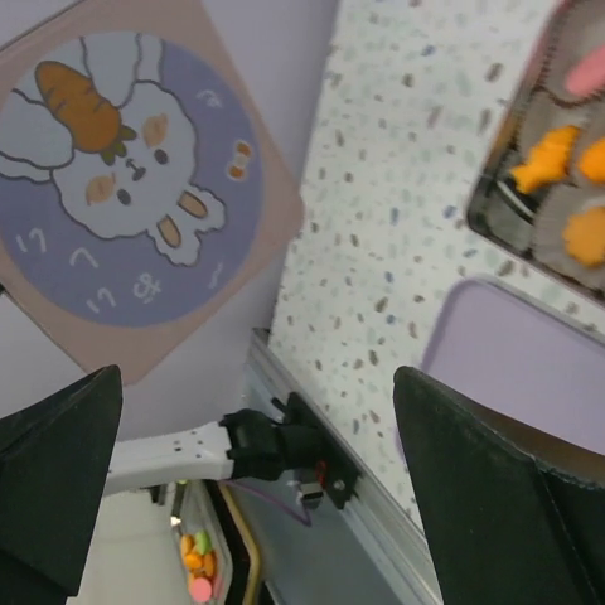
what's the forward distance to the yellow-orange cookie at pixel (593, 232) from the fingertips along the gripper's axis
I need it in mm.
190 mm
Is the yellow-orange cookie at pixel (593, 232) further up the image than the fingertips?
Yes
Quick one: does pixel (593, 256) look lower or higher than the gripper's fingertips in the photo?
Higher
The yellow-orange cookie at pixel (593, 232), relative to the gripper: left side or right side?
Right
